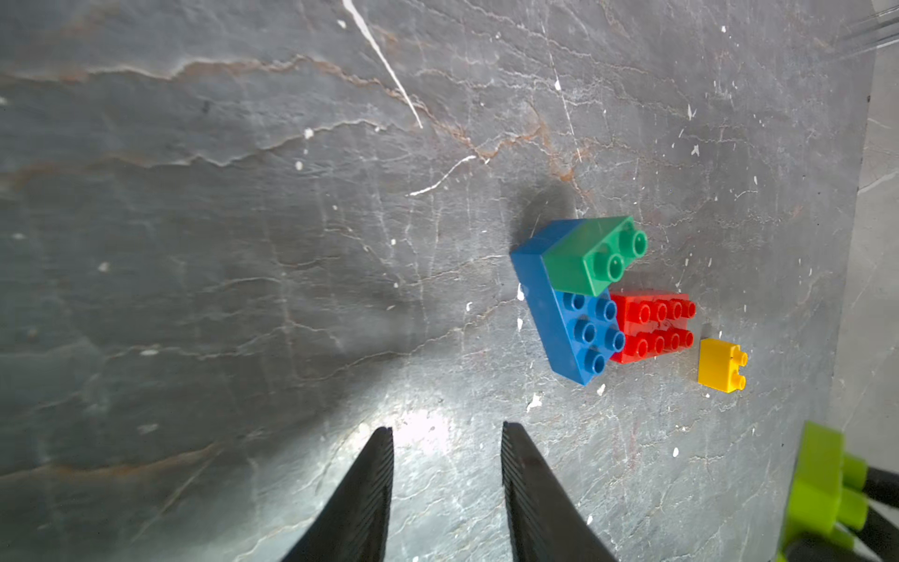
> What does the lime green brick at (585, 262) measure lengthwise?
3.7 centimetres
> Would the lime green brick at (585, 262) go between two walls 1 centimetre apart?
no
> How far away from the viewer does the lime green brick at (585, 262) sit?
10.9 centimetres
